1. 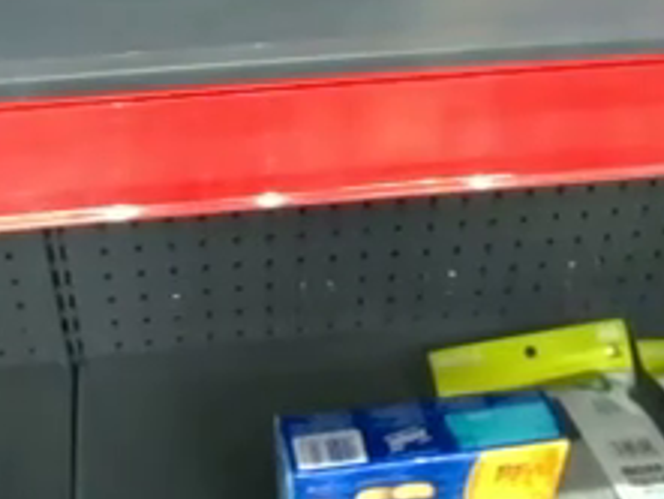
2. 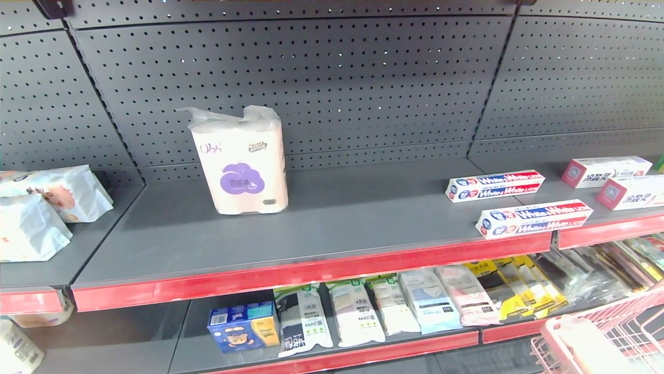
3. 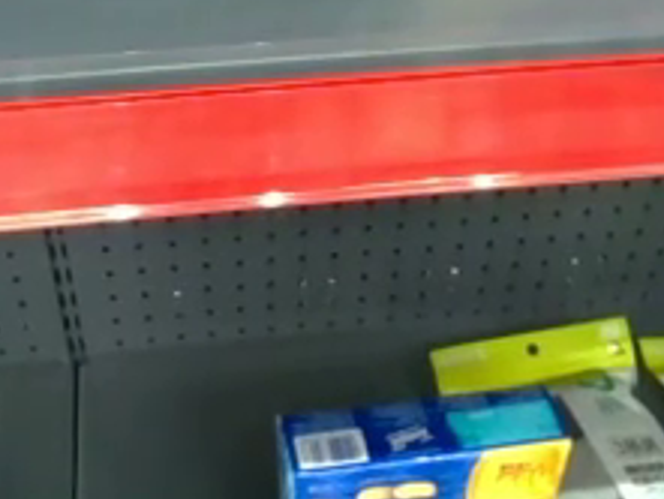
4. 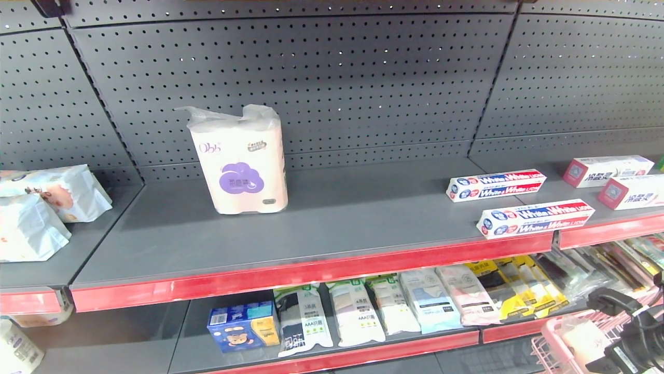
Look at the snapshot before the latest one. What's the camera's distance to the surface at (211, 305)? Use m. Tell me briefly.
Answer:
Roughly 0.775 m.
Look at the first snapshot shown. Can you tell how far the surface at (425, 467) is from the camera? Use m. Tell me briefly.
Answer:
0.539 m.
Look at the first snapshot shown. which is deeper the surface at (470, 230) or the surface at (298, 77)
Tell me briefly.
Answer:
The surface at (470, 230) is deeper.
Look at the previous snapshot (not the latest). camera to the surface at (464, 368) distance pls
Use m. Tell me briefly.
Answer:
Depth: 0.750 m.
